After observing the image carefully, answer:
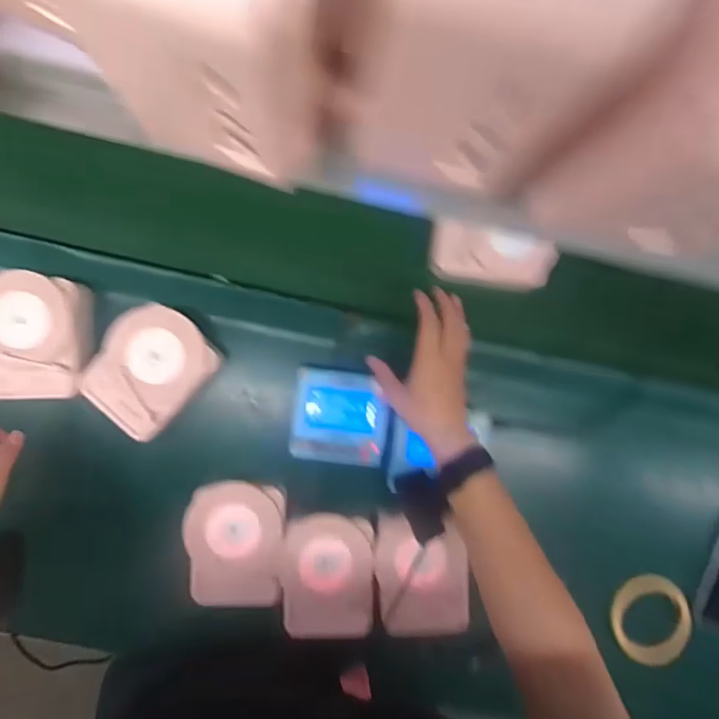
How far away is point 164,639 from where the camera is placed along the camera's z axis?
2.073 feet

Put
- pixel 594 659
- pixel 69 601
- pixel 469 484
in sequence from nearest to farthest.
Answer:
pixel 594 659 → pixel 469 484 → pixel 69 601

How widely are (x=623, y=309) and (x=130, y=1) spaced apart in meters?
0.586

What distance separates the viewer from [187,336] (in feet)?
1.840

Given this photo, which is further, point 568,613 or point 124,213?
point 124,213

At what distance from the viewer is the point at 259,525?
22.31 inches

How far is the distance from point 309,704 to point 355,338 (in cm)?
43.2

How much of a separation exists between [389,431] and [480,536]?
0.516ft

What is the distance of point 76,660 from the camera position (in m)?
0.585

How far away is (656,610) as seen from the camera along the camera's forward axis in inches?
24.87

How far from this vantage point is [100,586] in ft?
2.036

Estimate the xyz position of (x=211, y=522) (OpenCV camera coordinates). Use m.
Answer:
(-0.158, 0.174, 0.564)

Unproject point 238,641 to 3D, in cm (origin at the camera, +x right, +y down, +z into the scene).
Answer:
(-14.8, 34.5, 64.6)

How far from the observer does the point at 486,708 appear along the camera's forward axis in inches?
23.64

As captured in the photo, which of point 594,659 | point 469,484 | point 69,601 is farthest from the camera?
point 69,601

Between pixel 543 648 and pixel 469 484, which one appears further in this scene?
pixel 469 484

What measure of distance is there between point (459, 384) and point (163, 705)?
0.502 metres

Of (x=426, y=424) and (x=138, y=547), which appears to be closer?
(x=426, y=424)

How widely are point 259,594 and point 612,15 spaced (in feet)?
1.962

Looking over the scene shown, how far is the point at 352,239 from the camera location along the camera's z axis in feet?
2.052

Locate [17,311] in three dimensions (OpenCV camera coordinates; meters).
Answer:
(-0.356, -0.050, 0.549)

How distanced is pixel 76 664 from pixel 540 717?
49.1 cm

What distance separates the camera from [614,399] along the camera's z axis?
665 mm
